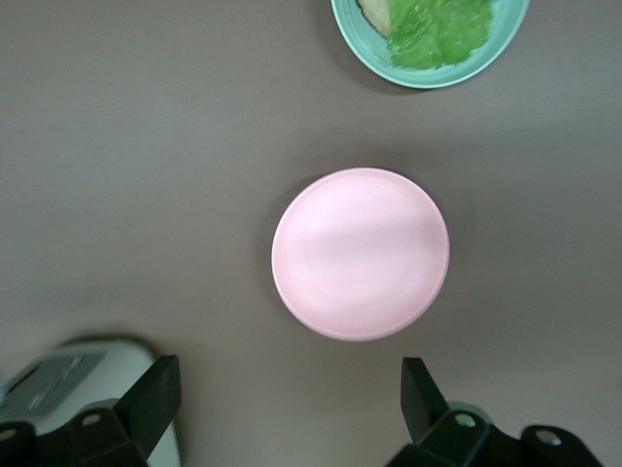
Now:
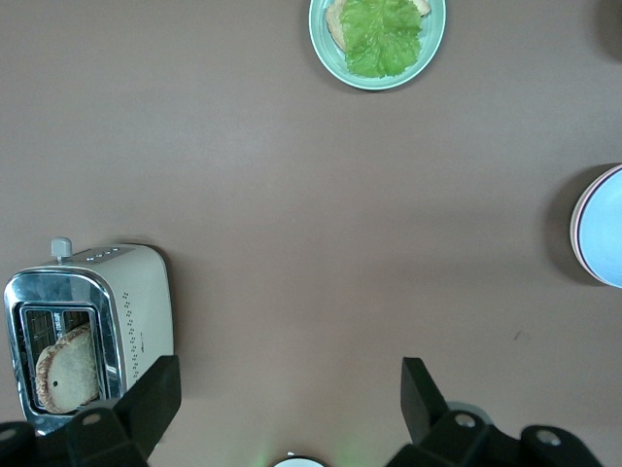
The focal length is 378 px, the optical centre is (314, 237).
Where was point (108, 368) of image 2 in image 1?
out of view
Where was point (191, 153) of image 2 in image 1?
[170, 202]
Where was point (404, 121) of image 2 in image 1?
[471, 127]
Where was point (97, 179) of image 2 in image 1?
[33, 253]
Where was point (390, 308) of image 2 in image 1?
[462, 374]
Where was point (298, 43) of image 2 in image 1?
[312, 26]
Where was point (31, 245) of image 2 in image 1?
out of view
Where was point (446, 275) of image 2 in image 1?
[532, 325]
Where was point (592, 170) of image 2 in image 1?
out of view
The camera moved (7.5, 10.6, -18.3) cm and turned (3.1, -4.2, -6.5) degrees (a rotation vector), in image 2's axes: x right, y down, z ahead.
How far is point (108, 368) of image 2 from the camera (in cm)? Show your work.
Match in image 1: out of view, so can't triangulate
Depth by eye ~ 50.3 cm
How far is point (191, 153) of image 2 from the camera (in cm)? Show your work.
Match in image 1: (170, 202)
Lens distortion: small
Corrected for the turn = (170, 202) rotated by (-3.1, 4.2, 6.5) degrees = (205, 209)
Disparity in y = 209 - 153 = 56 px
Pixels from centre = 209 - 237 = -28 px
Depth = (focal length * move down - pixels from centre * move ahead) / disparity = (378 * 10.6 - (-28) * (-18.3)) / 56 = (4006.8 - 512.4) / 56 = 3494.4 / 56 = 62.4 cm
